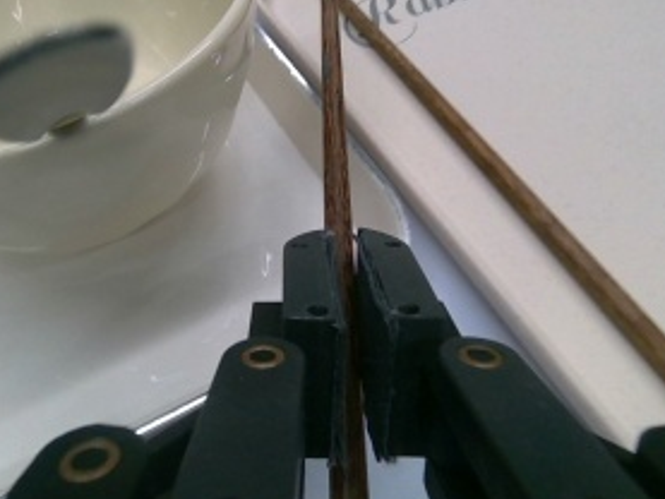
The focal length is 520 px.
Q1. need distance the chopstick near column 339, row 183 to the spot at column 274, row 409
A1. around 7.4 centimeters

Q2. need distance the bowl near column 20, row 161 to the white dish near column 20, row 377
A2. around 7.0 centimeters

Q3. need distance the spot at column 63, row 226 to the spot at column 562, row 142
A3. around 15.5 centimeters

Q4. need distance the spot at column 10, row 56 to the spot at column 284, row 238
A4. around 11.0 centimeters

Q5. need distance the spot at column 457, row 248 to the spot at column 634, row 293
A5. around 4.9 centimeters

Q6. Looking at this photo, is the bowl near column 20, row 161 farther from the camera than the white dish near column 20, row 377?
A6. no

